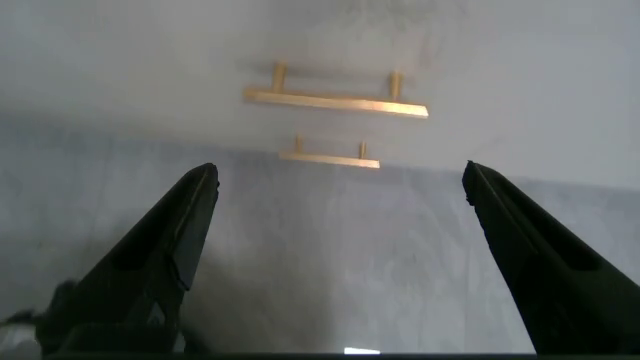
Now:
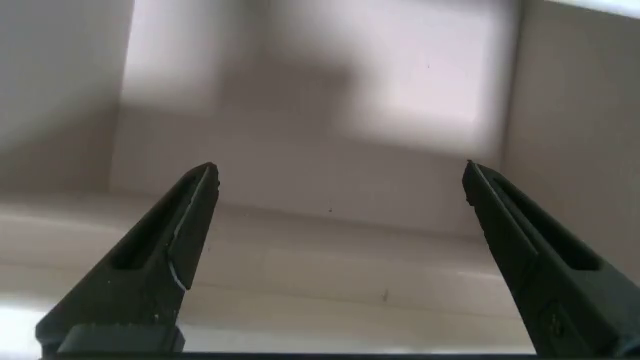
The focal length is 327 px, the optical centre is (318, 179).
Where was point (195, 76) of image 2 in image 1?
[229, 87]
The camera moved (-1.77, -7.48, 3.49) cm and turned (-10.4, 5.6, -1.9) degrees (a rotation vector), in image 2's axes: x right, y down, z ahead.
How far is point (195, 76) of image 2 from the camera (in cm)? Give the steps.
In image 1: (229, 87)
Lens distortion: small
Without the rotation = (229, 87) rotated by (10.4, -5.6, 1.9) degrees = (190, 10)
Parallax in y = 10 - 76 = -66 px
Pixels from centre = 10 - 179 = -169 px
Depth = (focal length * move down - pixels from centre * move ahead) / parallax = (327 * (-7.48) - (-169) * 3.49) / (-66) = (-2445.96 - (-589.81)) / (-66) = -1856.15 / (-66) = 28.1 cm
